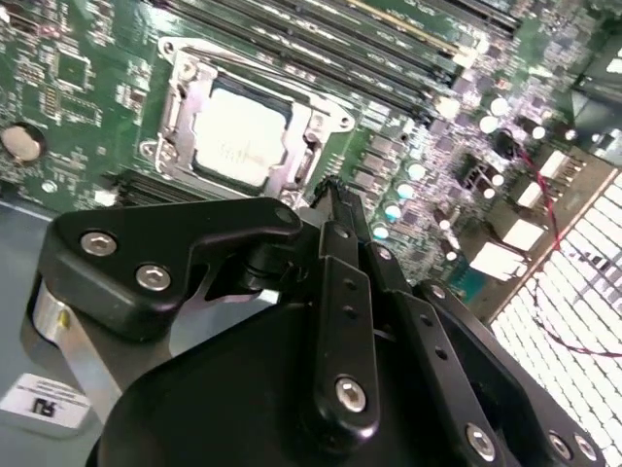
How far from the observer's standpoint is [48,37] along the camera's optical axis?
191mm

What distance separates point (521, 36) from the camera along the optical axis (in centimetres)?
17.9

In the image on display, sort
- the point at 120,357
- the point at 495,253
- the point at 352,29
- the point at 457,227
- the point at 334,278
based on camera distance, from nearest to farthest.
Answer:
the point at 120,357
the point at 334,278
the point at 352,29
the point at 495,253
the point at 457,227

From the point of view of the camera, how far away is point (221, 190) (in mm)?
223

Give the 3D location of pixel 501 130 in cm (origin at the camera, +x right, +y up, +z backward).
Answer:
(10.0, 5.2, -20.0)

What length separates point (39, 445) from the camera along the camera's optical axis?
0.14 metres

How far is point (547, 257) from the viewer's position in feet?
0.63

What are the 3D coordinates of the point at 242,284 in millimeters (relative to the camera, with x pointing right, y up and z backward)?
(-20, -16, -112)

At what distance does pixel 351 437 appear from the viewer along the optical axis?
5.9cm

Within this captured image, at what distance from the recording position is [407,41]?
0.18 m

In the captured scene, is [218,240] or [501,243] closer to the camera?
[218,240]

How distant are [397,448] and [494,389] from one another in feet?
0.14

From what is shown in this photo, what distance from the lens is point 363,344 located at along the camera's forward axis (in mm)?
77

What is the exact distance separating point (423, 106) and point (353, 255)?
11.1 centimetres

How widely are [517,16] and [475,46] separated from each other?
21 millimetres

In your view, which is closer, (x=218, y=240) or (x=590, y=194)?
(x=218, y=240)

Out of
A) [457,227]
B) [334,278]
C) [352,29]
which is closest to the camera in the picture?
[334,278]

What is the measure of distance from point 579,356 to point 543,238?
0.208ft

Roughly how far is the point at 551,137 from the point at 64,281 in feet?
0.72

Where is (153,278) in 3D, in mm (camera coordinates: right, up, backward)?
(-30, -9, -73)

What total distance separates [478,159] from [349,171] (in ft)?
0.23

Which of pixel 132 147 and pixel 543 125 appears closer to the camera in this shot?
pixel 543 125

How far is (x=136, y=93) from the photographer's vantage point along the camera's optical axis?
20.1cm
